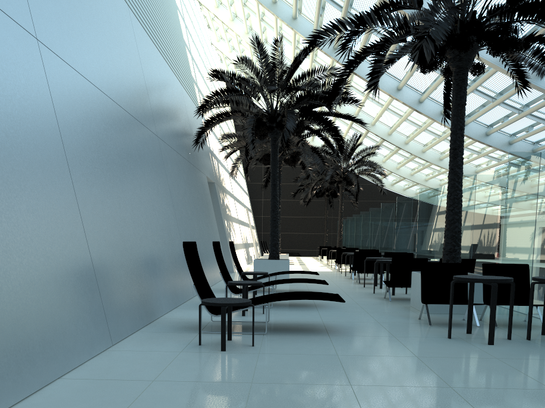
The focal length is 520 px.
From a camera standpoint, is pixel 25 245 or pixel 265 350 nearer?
pixel 25 245

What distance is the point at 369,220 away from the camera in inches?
896

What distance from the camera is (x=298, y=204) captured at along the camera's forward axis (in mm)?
39640

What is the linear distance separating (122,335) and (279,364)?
84.3 inches

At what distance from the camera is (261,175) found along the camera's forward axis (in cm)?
3988

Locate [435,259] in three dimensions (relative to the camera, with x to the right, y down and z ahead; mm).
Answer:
(4426, 1510, 14080)

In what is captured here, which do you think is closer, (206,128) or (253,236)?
(206,128)

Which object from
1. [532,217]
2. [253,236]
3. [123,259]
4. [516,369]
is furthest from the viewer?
[253,236]

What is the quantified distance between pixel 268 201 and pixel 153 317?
32493 millimetres

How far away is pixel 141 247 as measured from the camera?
7.59 metres

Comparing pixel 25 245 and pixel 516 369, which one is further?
pixel 516 369

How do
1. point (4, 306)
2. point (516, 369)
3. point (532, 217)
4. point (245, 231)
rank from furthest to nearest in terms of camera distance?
point (245, 231)
point (532, 217)
point (516, 369)
point (4, 306)

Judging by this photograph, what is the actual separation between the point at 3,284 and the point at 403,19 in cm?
722

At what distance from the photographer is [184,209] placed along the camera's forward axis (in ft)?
38.7

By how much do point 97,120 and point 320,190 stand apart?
29486 millimetres

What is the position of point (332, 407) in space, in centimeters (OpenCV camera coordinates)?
(43, 143, 349)

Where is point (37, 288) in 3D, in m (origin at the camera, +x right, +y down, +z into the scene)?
(-1.95, 0.70, 4.23)

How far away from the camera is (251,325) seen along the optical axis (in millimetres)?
7056

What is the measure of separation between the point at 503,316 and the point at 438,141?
55.6 feet

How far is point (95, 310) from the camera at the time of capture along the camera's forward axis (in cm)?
531

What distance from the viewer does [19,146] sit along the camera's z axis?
15.3 feet

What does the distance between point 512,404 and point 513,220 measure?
5.50 m

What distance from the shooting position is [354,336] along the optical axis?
6.30 metres
